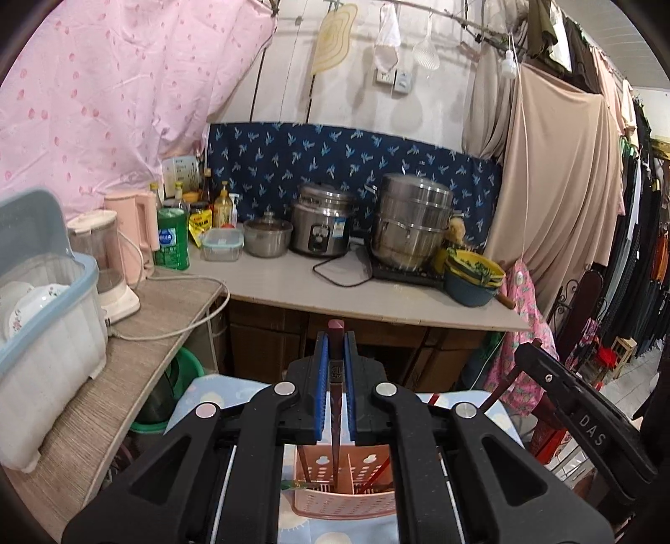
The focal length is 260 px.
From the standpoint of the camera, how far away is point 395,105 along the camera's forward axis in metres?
1.054

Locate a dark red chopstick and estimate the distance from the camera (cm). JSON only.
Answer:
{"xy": [336, 377], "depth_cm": 11.8}

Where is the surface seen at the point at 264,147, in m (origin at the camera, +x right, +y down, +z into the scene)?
(-0.324, -0.564, 1.051)

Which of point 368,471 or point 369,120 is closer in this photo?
point 368,471

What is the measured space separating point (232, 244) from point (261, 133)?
0.574 meters

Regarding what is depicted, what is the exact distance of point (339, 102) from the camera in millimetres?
1052

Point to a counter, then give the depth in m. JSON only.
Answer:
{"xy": [376, 297], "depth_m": 0.788}

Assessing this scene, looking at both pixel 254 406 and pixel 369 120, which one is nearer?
pixel 254 406

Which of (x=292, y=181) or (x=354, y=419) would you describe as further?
(x=292, y=181)

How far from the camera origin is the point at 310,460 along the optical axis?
9.58 inches

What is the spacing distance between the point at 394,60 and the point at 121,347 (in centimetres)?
126.0

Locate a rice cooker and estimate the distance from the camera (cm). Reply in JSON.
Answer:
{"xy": [323, 226], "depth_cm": 91.5}

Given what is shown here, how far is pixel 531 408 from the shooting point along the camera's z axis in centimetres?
75.9

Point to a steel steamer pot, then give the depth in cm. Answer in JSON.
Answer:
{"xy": [414, 226], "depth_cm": 82.1}

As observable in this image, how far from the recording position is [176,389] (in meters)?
0.590

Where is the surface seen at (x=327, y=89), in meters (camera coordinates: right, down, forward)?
(-0.041, -0.880, 1.023)

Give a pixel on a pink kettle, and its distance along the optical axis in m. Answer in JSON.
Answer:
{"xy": [134, 234], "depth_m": 0.501}

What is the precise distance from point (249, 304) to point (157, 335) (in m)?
0.400

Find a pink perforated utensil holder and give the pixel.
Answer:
[343,498]

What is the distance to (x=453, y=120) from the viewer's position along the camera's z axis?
107.6 cm

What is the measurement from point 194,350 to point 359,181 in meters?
0.952

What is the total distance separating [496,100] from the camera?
0.866m

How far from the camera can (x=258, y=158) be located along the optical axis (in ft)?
3.532
